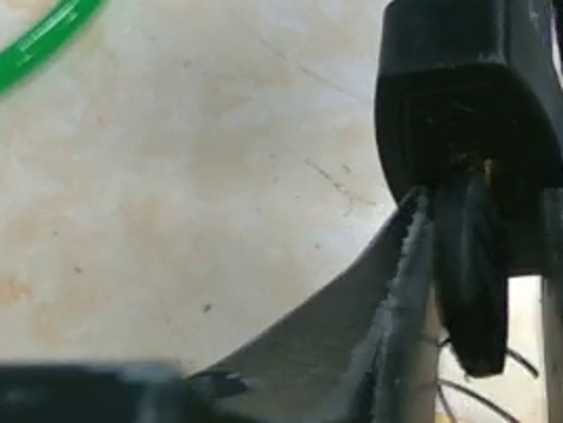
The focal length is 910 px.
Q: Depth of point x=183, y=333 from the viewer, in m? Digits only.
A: 0.333
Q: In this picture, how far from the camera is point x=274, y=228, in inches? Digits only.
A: 13.7
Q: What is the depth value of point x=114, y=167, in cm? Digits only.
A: 35.8
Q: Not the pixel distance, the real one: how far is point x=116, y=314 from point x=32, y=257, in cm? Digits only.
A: 3.6
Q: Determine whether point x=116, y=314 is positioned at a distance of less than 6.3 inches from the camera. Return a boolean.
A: False
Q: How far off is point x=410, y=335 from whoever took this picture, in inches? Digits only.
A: 3.5
